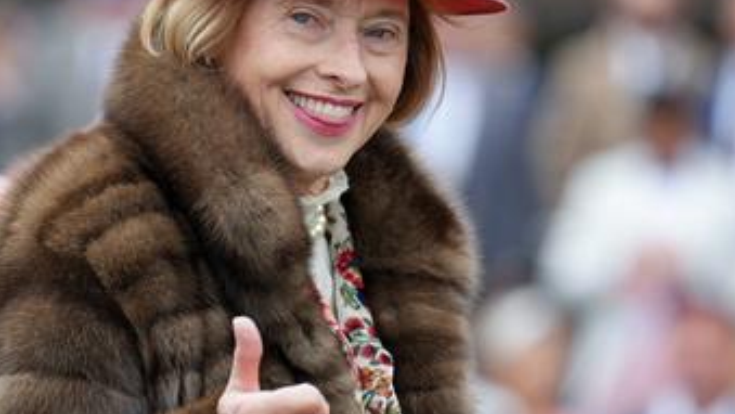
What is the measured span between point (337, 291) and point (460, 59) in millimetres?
8588

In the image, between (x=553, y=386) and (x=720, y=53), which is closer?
(x=553, y=386)

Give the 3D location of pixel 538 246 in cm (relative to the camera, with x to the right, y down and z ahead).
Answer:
(76, 17, 1180)

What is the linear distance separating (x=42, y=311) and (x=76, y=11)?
370 inches

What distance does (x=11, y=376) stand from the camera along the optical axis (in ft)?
11.8

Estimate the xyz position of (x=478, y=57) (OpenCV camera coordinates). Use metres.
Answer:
(0.52, -0.70, 12.49)

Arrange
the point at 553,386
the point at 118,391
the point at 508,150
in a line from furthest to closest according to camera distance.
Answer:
the point at 508,150
the point at 553,386
the point at 118,391

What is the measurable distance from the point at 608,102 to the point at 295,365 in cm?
828

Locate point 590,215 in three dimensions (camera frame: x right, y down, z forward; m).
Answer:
(0.93, 0.04, 11.06)

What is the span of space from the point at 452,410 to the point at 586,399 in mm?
5963

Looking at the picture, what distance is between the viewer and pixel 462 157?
1208 centimetres

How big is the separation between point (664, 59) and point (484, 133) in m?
0.89

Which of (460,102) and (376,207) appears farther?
(460,102)

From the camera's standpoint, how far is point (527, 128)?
12300mm

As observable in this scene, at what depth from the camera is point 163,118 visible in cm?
380

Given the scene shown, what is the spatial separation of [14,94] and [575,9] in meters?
4.09

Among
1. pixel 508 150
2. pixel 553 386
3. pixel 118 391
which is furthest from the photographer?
pixel 508 150

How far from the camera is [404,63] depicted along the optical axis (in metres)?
4.00

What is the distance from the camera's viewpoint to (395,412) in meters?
4.04

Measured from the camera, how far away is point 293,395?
11.3ft

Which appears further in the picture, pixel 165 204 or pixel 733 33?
pixel 733 33

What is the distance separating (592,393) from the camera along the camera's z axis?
10.0 meters

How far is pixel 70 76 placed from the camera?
1247cm
